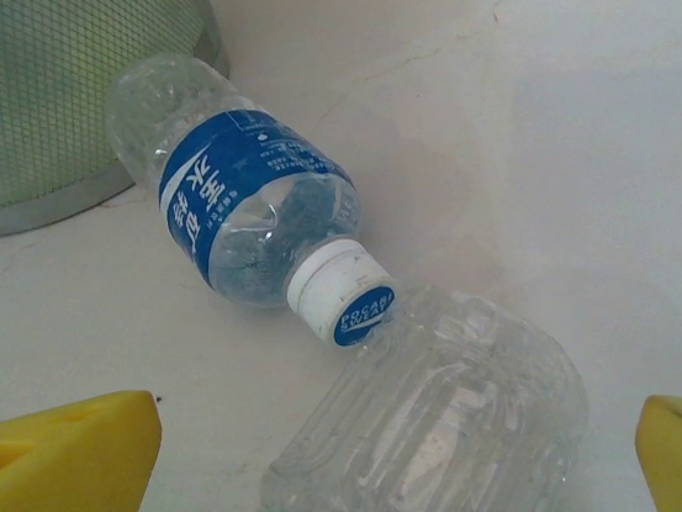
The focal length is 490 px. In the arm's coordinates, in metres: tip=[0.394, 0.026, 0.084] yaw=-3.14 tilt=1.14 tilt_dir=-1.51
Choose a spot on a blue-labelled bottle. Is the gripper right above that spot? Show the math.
Blue-labelled bottle: at (252, 214)
Going straight down, the gripper lands at: (426, 492)
Gap right in the picture ≈ -0.048 m
Gap up in the picture ≈ 0.070 m
Picture right, in the arm's axes = (cos(yaw), sin(yaw)) = (cos(-3.14), sin(-3.14)) = (-1.000, -0.002)
Picture up, in the arm's axes = (-sin(yaw), cos(yaw)) = (0.002, -1.000)
Move = gap right × picture right + gap up × picture up = -0.048 × (-1.000, -0.002) + 0.070 × (0.002, -1.000) = (0.048, -0.070) m
Goal = tip + move = (0.394, 0.026) + (0.048, -0.070) = (0.442, -0.044) m
Distance to move = √(0.048² + (-0.070)²) = 0.085 m
Lined up (within 0.02 m)? 0.085 ≥ 0.02, so no
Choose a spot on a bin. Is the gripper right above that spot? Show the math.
Bin: at (88, 73)
Going straight down, the gripper lands at: (426, 492)
Gap right in the picture ≈ -0.141 m
Gap up in the picture ≈ 0.159 m
Picture right, in the arm's axes = (cos(yaw), sin(yaw)) = (cos(-3.14), sin(-3.14)) = (-1.000, -0.002)
Picture up, in the arm's axes = (-sin(yaw), cos(yaw)) = (0.002, -1.000)
Move = gap right × picture right + gap up × picture up = -0.141 × (-1.000, -0.002) + 0.159 × (0.002, -1.000) = (0.141, -0.159) m
Goal = tip + move = (0.394, 0.026) + (0.141, -0.159) = (0.535, -0.133) m
Distance to move = √(0.141² + (-0.159)²) = 0.213 m
Lined up (within 0.02 m)? 0.213 ≥ 0.02, so no
